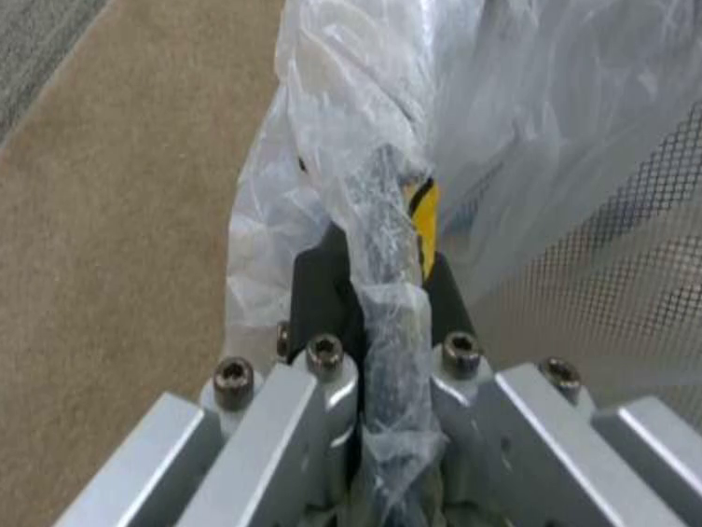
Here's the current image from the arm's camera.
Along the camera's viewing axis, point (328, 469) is 0.094 meters out.
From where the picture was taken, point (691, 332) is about 0.210 meters away.
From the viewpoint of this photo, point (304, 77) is 0.109 meters away.
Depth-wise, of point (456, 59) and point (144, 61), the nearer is point (456, 59).
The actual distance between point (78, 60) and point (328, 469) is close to 0.519 meters.
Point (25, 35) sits 0.475 meters from the camera.
